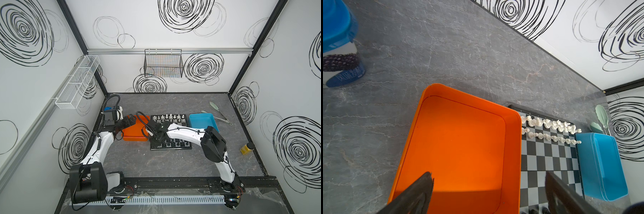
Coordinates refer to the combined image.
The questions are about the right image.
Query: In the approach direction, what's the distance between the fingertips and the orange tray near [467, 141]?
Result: About 12.2 centimeters.
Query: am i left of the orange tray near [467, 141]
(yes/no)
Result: No.
